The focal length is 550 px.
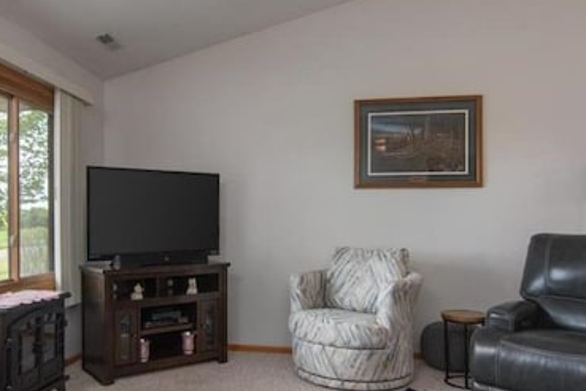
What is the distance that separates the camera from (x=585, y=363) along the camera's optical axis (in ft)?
10.3

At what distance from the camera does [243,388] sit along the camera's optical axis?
363 centimetres

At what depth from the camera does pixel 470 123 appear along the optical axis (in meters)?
4.66

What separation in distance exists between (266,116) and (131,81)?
127 cm

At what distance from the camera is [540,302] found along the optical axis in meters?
3.89

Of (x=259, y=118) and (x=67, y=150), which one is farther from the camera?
(x=259, y=118)

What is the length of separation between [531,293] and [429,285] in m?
0.85

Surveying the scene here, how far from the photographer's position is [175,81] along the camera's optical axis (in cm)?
482

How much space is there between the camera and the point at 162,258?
4.06m

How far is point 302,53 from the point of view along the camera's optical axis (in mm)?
4795

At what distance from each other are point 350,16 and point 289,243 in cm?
198

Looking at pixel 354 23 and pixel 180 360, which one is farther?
pixel 354 23

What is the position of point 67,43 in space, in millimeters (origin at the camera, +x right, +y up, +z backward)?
(-1659, 1119, -3870)

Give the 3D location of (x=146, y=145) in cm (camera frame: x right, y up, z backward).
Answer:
(-132, 45, -483)

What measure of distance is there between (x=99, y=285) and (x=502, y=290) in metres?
3.11

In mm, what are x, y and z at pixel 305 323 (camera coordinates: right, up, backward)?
(74, -884, -3847)

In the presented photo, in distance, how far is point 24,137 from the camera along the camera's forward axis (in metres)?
3.75

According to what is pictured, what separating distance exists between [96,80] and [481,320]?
11.8 feet

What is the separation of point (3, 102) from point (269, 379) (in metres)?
2.67

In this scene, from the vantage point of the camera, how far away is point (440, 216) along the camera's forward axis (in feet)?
15.3
